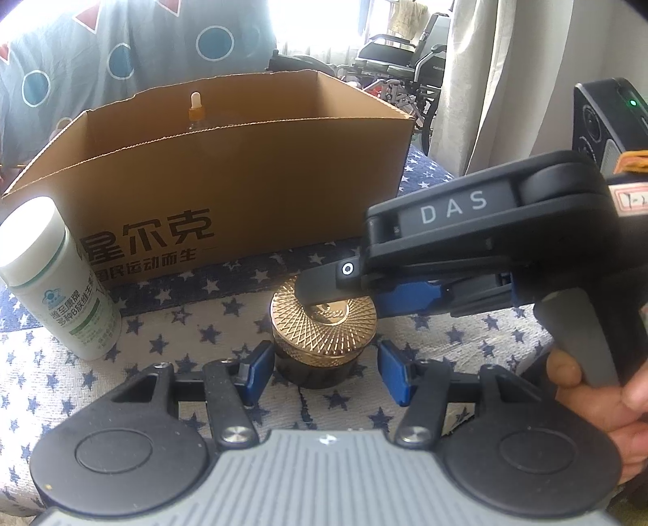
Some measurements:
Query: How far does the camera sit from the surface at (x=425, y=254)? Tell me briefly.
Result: The camera is 0.097 m from the surface at (x=425, y=254).
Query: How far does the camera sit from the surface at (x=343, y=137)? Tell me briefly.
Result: The camera is 0.185 m from the surface at (x=343, y=137).
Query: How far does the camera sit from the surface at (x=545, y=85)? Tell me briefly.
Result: The camera is 0.676 m from the surface at (x=545, y=85).
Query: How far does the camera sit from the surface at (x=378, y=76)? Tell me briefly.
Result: The camera is 1.228 m from the surface at (x=378, y=76).
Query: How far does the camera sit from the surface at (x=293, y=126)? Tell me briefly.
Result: The camera is 0.168 m from the surface at (x=293, y=126).
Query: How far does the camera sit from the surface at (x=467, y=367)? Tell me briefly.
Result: The camera is 0.170 m from the surface at (x=467, y=367).
